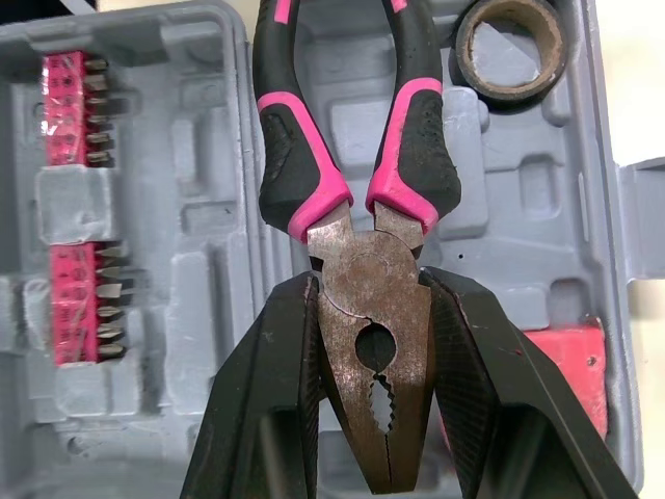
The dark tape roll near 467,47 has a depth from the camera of 0.153 m.
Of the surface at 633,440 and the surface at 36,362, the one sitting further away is the surface at 36,362.
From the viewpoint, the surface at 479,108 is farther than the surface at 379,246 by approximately 0.064 m.
